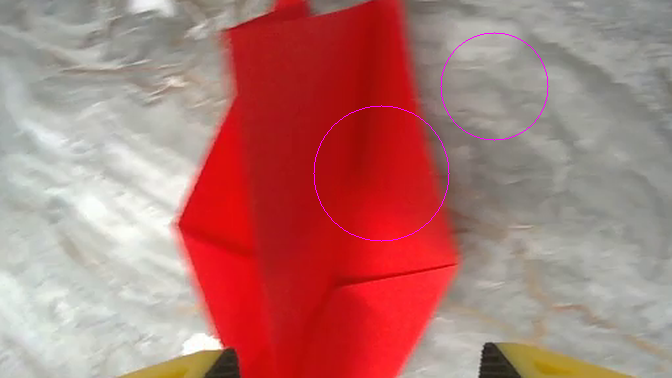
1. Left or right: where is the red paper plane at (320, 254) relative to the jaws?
left
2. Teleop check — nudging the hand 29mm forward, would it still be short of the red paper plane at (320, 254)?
yes
